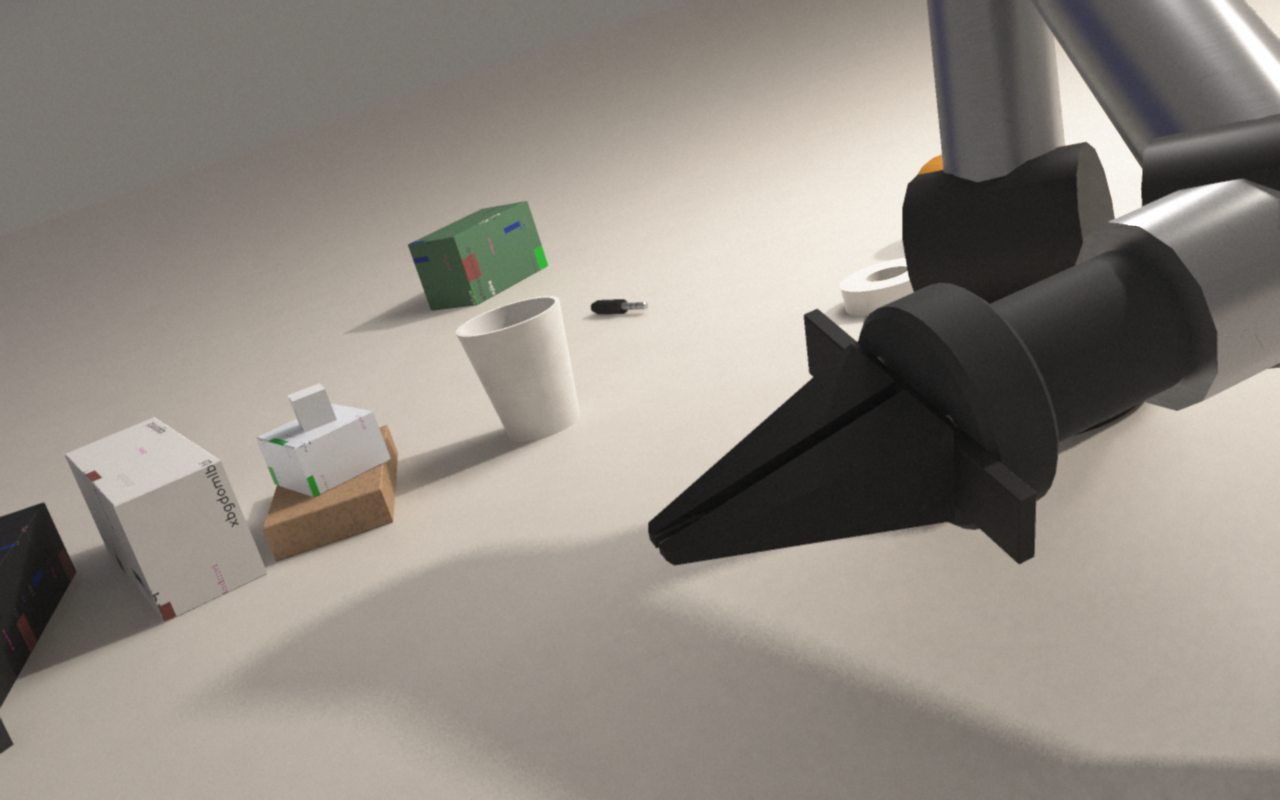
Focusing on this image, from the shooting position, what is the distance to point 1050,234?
2.273 ft

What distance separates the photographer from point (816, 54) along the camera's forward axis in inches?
107.38

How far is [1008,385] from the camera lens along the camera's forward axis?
391 mm

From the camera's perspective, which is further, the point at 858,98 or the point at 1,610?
the point at 858,98

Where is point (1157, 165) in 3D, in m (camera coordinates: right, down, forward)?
(0.167, -0.076, 0.460)

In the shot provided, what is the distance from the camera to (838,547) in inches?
26.85

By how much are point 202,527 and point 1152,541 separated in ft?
1.795

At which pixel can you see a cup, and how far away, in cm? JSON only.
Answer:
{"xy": [524, 366], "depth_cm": 95.7}

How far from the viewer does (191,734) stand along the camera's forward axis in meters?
0.701

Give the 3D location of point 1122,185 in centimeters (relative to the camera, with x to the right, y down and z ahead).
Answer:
(38.9, -17.3, 115.3)

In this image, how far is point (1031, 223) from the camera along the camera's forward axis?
0.696 metres

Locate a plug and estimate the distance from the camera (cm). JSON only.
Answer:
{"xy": [616, 306], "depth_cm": 124.0}

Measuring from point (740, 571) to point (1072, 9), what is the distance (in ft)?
0.965

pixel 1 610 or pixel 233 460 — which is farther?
pixel 233 460

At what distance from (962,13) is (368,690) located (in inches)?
17.67

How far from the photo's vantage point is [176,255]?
2.750 m

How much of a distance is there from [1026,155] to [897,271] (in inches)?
13.39

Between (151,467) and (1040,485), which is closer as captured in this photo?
(1040,485)

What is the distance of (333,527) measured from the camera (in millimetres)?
902
